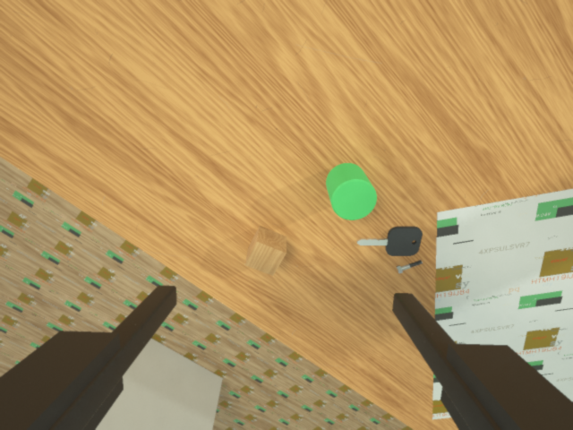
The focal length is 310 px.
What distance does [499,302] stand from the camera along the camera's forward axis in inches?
11.58

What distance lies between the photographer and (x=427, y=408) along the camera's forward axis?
0.376 metres

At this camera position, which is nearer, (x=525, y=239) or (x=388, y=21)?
(x=388, y=21)

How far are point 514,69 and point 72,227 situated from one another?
1.179m

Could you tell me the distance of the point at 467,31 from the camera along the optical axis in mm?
191

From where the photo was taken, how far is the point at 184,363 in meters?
1.280

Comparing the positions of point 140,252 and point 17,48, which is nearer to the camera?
point 17,48

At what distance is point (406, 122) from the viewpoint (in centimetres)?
21.6

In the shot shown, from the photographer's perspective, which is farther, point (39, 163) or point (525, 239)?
point (525, 239)

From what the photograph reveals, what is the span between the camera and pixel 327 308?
0.981 ft

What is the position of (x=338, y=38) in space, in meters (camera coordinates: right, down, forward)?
(0.033, -0.110, 0.192)

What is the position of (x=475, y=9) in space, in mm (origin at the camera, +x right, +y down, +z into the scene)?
(113, -123, 185)

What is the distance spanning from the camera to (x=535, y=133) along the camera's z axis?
0.721 ft

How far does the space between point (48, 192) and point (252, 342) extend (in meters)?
0.890

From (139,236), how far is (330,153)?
17.2 cm

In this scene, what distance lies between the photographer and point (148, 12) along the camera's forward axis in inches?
7.34

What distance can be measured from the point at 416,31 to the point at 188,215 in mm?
205
